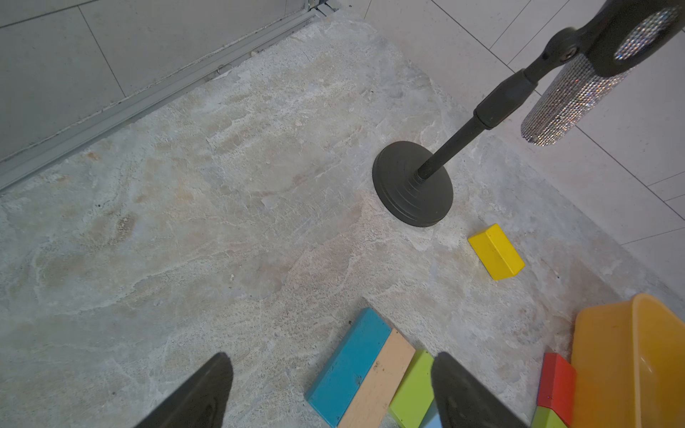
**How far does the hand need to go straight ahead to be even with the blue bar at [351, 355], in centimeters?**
approximately 6.9 centimeters

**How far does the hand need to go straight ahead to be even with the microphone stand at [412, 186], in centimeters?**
approximately 21.0 centimeters

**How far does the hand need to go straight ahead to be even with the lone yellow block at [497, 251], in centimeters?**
approximately 17.2 centimeters

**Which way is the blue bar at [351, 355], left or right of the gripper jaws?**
right

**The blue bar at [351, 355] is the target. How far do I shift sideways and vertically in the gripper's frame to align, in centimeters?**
1.5 centimeters right, then 9.3 centimeters down

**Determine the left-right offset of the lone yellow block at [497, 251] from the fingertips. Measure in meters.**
0.192 meters right

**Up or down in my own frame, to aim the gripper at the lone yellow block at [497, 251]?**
down

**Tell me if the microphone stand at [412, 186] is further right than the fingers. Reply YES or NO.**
YES

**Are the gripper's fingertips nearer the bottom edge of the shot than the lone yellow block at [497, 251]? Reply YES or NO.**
YES

